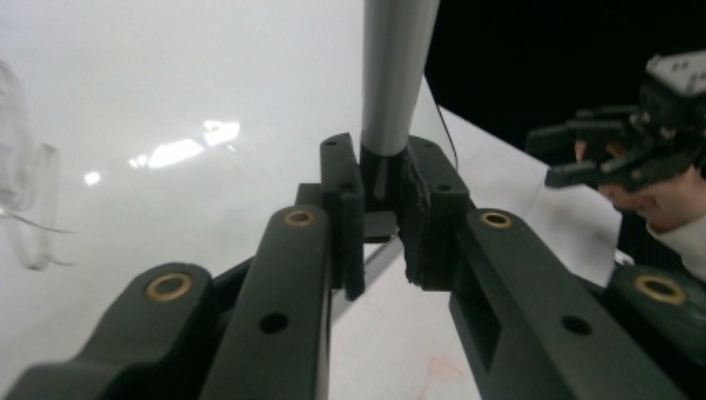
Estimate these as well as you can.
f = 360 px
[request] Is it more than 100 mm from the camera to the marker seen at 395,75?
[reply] Nope.
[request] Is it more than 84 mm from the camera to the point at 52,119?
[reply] Yep.
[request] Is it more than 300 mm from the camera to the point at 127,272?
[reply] Nope.
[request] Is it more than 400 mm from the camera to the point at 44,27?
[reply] Nope.
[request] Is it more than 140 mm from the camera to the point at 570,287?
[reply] Nope.
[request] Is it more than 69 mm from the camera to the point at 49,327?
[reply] Yep.
